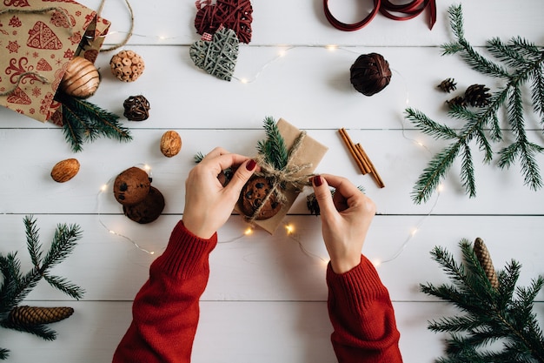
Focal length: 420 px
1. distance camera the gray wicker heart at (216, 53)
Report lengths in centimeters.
Somewhere near 62.0 cm.
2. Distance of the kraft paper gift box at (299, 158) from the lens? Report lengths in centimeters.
The depth is 60.0 cm.
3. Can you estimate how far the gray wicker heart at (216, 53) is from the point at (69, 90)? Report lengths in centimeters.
Straight line: 21.4 cm.
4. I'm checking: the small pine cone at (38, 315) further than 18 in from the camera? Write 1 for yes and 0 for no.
1
